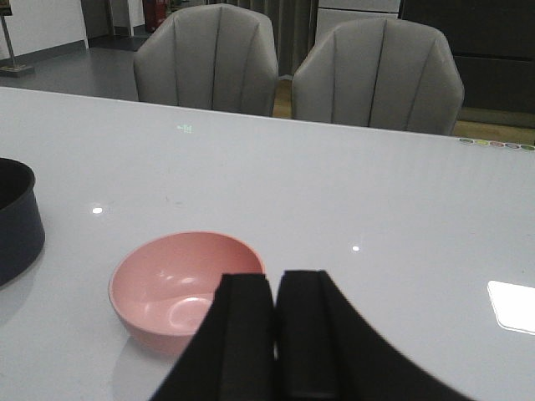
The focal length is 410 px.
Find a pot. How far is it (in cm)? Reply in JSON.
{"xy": [18, 220], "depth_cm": 41.2}
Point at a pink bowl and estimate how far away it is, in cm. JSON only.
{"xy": [185, 288], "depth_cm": 41.0}
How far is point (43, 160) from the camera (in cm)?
68.1
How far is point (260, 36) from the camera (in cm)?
129.4
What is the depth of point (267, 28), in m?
1.311
